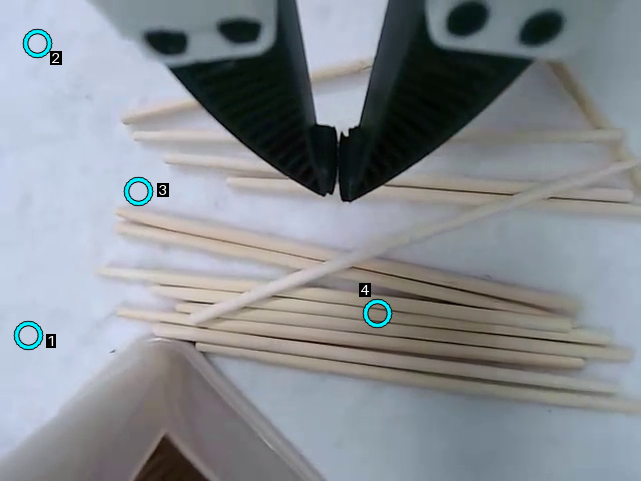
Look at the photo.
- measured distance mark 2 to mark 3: 7.0 cm
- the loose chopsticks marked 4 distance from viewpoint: 18.8 cm
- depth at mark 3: 18.5 cm
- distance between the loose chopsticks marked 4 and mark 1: 14.5 cm
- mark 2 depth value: 18.0 cm
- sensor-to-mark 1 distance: 18.8 cm
